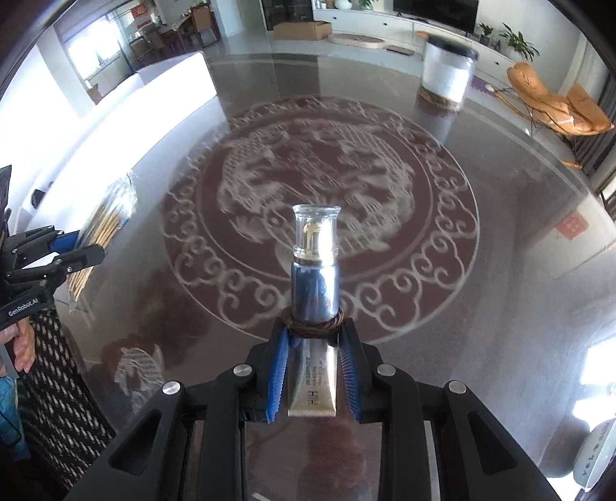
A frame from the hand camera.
Give the 3D distance separating pixel [262, 167] and pixel [212, 289]. [cm] About 13.2 cm
How much distance lies between pixel [443, 88] and pixel [228, 254], point to point? [cm] About 35.7 cm
I want to know how far pixel [460, 336] is from the camera. [cm] About 15.0 cm
From where this photo was taken, how far away is pixel [262, 167]? [cm] About 22.7 cm
Looking at this photo, what's the depth of pixel [112, 229]? [cm] About 20.7 cm
Please determine how far apart pixel [112, 229] and pixel [460, 336] are. [cm] About 36.9 cm
Camera-to-pixel [443, 88] range? [cm] About 23.0 cm
